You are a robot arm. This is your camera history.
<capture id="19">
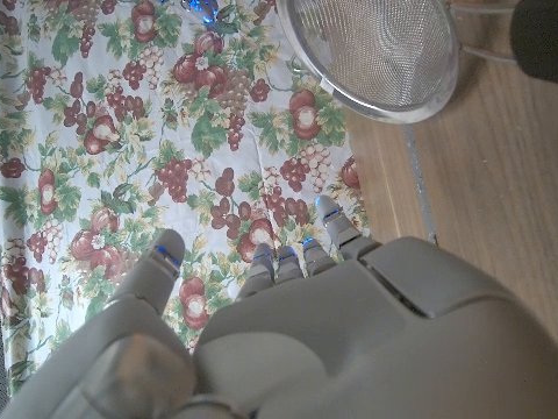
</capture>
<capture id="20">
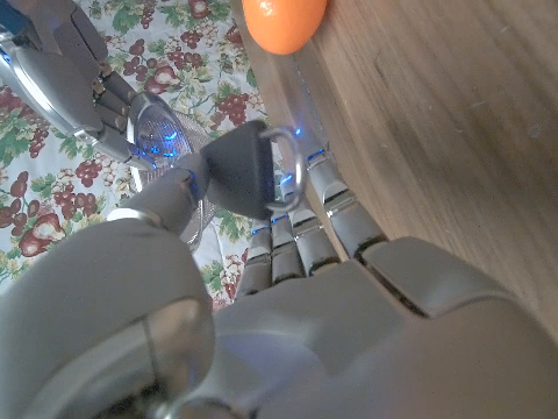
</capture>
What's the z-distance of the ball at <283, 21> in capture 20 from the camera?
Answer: Roughly 21.1 centimeters from the viewpoint.
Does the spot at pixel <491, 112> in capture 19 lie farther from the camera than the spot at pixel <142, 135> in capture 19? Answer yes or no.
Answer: No
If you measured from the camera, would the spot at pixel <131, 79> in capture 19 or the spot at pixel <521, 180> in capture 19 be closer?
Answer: The spot at pixel <521, 180> in capture 19 is closest.
